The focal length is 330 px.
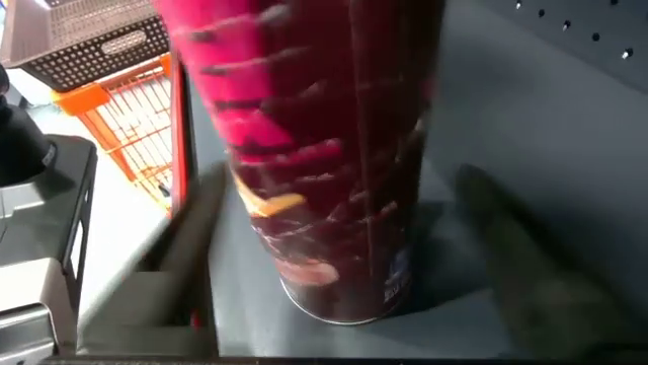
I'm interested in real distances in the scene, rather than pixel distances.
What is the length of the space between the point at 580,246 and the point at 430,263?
2.85 inches

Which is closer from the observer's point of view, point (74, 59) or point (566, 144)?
point (566, 144)

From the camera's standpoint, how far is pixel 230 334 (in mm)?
158

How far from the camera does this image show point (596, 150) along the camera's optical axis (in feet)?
0.617

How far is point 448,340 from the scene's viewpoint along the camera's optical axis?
14.6 centimetres

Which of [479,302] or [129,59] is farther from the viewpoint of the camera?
[129,59]

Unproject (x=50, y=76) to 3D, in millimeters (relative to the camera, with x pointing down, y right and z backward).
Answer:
(-174, -447, -539)

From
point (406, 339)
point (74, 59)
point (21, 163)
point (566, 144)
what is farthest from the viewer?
point (74, 59)

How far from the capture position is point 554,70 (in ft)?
0.775

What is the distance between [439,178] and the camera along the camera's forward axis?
19.5 centimetres

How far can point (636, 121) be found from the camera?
0.195 meters

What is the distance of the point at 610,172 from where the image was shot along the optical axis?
0.179 meters

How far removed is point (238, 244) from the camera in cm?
18.6

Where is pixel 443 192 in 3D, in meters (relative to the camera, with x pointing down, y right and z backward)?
(0.006, 0.070, -0.190)

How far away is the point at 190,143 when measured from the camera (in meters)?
0.242

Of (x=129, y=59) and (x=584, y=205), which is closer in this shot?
(x=584, y=205)

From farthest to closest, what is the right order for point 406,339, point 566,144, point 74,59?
point 74,59
point 566,144
point 406,339

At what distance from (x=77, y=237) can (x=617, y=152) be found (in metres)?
0.480

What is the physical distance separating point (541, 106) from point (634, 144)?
0.172 ft

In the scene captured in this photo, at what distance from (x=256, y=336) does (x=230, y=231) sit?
2.38 inches

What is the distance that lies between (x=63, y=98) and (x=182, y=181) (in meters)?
0.517

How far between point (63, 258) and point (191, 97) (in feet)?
0.735

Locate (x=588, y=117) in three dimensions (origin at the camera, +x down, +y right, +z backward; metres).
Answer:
(-0.040, 0.165, -0.204)
